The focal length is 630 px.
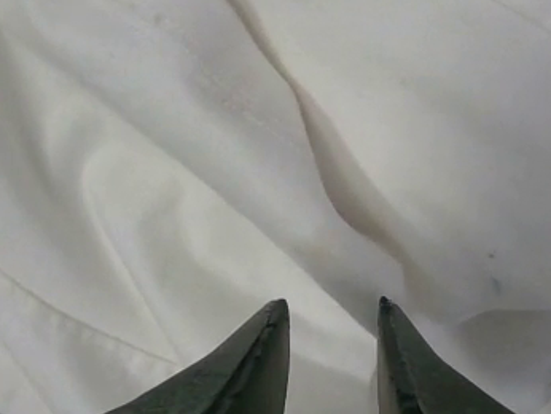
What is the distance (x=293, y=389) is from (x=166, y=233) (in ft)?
0.20

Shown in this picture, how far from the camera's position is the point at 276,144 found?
0.16 meters

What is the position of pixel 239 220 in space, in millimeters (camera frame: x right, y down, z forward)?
(-10, 4, 192)

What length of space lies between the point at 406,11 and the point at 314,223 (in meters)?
0.06

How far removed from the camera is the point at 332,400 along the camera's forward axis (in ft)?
0.64

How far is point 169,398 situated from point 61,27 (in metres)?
0.12

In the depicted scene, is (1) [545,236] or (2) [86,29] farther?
(2) [86,29]

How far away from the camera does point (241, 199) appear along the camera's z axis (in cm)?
17.1

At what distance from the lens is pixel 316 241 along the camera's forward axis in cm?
16.5

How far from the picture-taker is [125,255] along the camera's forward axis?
201 mm

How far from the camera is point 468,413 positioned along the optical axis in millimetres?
78

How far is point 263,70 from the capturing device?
16.4cm

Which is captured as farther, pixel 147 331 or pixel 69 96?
pixel 147 331

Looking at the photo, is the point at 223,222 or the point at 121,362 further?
the point at 121,362

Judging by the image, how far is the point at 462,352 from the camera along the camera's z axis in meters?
0.17

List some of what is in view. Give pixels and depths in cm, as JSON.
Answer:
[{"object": "cloth", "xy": [333, 314], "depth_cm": 18.7}]

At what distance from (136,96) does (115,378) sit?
3.87 inches

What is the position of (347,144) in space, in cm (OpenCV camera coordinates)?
(1.9, -1.6, 16.1)
